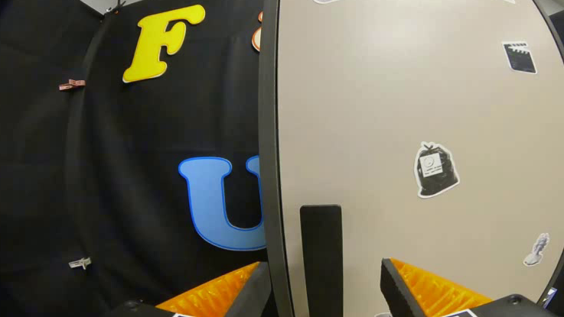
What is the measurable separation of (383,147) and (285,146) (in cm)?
7.9

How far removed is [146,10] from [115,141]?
1.812 ft

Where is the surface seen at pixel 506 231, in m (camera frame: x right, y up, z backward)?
(0.212, -0.085, -0.160)

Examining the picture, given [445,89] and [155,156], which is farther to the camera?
[155,156]

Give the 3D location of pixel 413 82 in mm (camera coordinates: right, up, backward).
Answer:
(108, 75, -181)

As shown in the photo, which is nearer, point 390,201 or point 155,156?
point 390,201

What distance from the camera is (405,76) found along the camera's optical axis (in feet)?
0.599

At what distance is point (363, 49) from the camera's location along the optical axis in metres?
0.190

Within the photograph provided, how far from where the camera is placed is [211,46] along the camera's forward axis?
0.647 meters

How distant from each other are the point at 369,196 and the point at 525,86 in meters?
0.210

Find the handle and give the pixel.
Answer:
[321, 266]

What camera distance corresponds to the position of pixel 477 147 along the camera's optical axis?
0.551 feet

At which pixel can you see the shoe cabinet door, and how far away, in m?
(426, 124), 0.179 m

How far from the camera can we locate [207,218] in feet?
2.028

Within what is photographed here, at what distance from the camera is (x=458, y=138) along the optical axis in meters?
0.172

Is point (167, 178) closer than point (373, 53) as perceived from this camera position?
No

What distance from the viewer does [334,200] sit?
0.642 ft

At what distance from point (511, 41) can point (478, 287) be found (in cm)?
30.8

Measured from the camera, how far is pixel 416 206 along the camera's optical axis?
0.181 m
